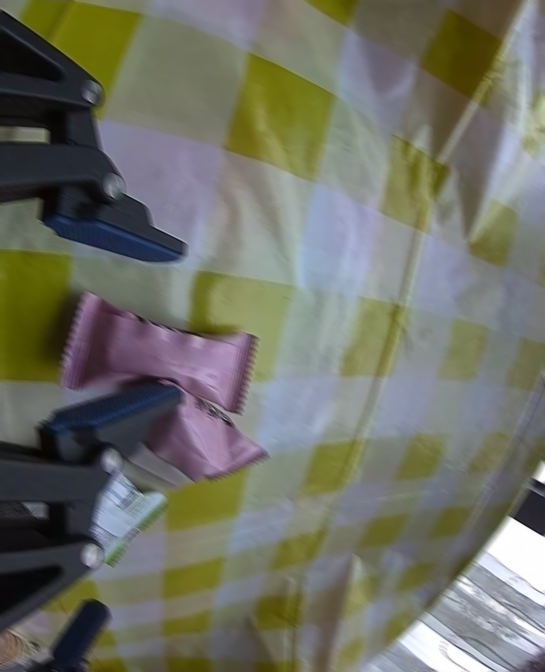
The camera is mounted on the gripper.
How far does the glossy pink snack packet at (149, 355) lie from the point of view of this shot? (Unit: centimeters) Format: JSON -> {"estimate_cm": 12.0}
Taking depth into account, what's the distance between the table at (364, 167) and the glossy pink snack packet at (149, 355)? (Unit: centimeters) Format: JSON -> {"estimate_cm": 15.6}
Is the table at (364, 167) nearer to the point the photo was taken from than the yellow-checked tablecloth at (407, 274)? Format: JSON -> {"estimate": true}
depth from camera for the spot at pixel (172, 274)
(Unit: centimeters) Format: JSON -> {"estimate_cm": 13.7}
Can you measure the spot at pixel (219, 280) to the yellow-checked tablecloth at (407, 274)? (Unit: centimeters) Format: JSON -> {"estimate_cm": 13.9}
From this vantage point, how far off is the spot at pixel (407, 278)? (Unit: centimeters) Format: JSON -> {"estimate_cm": 22.0}
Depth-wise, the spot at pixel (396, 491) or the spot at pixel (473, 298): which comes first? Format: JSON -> {"estimate": "spot at pixel (473, 298)"}
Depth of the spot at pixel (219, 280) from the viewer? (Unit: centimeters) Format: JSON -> {"estimate_cm": 15.0}
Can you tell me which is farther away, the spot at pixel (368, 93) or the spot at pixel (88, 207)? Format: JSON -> {"estimate": "spot at pixel (368, 93)"}
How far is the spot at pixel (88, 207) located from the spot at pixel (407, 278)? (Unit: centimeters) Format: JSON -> {"estimate_cm": 20.7}
